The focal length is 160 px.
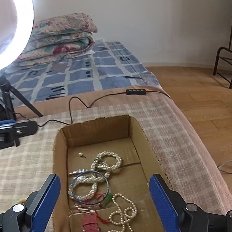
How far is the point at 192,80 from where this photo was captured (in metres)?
1.40

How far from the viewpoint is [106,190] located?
0.872ft

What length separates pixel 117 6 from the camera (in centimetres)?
124.7

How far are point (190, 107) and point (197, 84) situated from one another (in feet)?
1.42

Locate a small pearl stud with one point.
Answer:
(81, 155)

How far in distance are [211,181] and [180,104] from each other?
2.929ft

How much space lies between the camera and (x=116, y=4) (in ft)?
4.05

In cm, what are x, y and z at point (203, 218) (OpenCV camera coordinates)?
(4.5, 5.0, 5.8)

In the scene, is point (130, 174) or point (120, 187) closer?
point (120, 187)

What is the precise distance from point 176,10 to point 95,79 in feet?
4.41

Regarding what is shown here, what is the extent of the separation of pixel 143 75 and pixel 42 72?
1.924 feet

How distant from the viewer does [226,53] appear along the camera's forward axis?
1.45 metres

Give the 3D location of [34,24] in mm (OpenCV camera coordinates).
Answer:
(-535, -651, 855)

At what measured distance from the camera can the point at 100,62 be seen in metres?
0.88

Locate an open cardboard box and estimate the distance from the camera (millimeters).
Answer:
(98, 128), 348 millimeters

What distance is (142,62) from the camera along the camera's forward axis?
1641 mm

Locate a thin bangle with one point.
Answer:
(91, 189)

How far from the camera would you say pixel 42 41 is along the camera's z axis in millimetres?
913

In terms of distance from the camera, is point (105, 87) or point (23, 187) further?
point (105, 87)

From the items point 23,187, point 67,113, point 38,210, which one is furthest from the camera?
point 67,113
